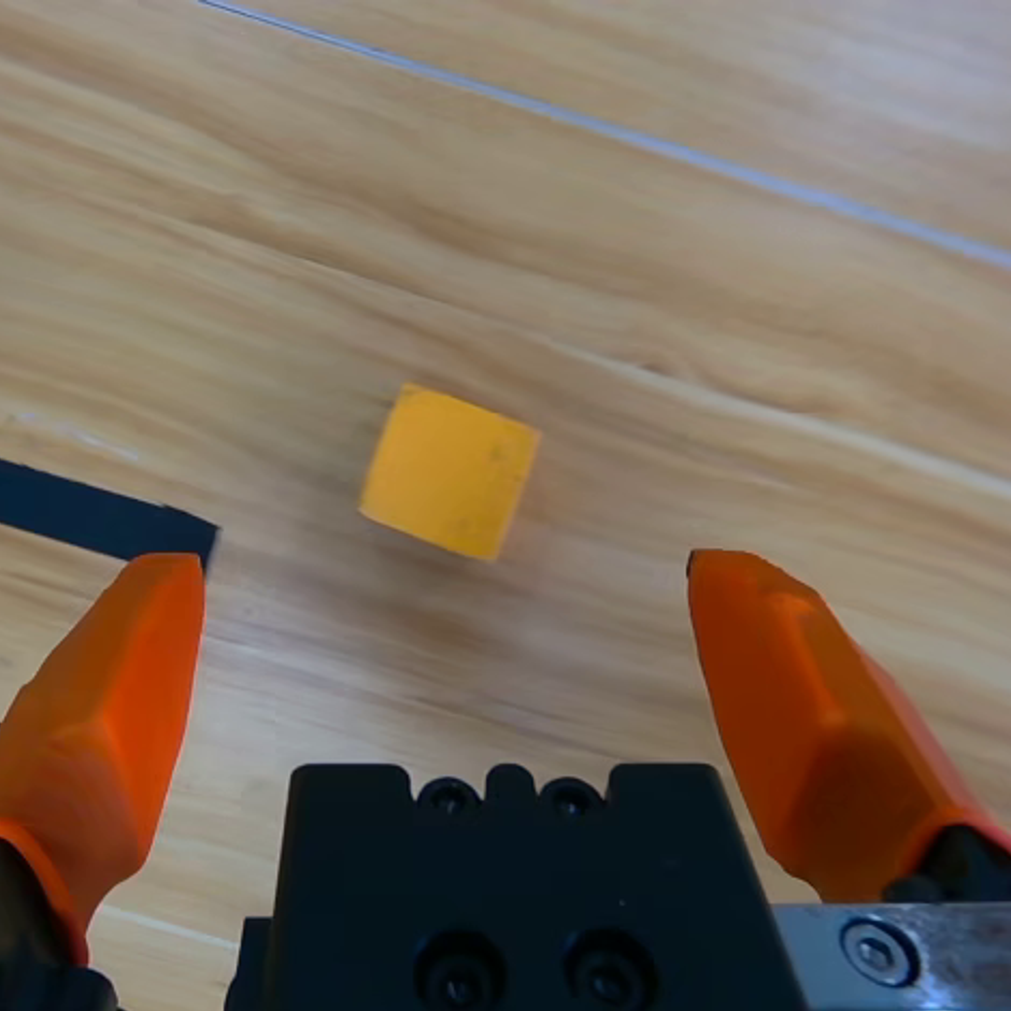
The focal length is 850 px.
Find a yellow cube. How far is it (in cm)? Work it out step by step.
Pixel: (452, 461)
Opposite edges: (377, 445), (518, 499)
Span in the image = √((518 − 377)² + (499 − 445)²) = 151 px
Actual span ≈ 4.1 cm
Distance from the camera = focal length × actual span / span in the image = 850 × 4.1 / 151 = 23.1 cm
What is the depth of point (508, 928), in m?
0.067
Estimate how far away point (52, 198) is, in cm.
26.2
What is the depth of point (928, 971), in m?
0.071
